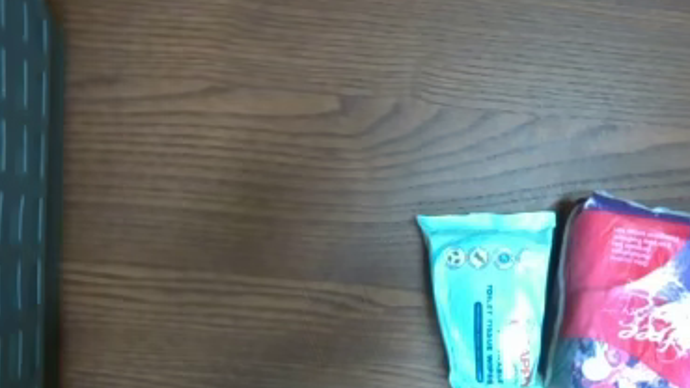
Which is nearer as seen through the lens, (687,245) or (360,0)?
(687,245)

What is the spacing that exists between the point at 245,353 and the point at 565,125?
0.26 metres

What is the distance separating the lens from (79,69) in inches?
16.76

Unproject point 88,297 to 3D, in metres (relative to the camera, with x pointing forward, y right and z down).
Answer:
(0.415, -0.165, 0.068)

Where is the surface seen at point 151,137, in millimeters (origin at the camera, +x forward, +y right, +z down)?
(418, -124, -36)

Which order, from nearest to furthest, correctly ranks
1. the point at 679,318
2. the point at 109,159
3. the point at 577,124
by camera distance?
the point at 679,318
the point at 577,124
the point at 109,159

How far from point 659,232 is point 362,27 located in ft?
0.75

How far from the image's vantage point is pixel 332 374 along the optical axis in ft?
1.31

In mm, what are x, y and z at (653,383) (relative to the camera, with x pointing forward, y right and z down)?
(325, 178, 109)

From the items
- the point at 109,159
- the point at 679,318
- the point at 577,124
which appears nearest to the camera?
the point at 679,318

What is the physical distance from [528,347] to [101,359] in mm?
275

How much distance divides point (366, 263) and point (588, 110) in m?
0.18

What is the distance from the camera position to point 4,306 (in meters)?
0.33

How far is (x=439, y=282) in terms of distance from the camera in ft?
1.22

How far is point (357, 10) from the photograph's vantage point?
0.41 meters

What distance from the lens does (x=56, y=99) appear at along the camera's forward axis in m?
0.41

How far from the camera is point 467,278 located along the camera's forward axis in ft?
1.20

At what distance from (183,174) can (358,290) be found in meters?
0.14

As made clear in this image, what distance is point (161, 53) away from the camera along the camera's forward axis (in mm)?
422

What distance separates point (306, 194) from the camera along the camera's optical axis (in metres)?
0.41

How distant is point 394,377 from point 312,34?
23.4 cm

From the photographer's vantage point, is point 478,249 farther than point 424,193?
No

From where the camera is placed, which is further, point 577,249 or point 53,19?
point 53,19
